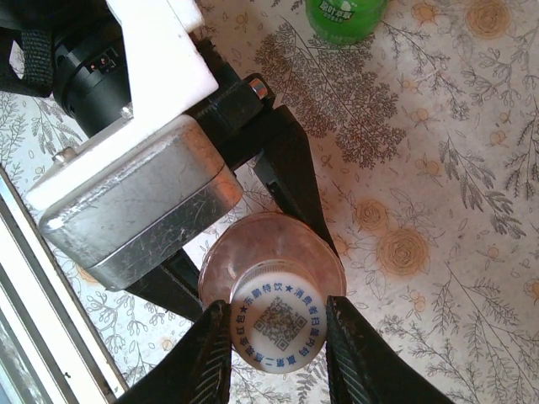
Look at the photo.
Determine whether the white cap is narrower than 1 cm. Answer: no
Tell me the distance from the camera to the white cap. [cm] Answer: 8.8 cm
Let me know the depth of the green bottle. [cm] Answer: 25.2 cm
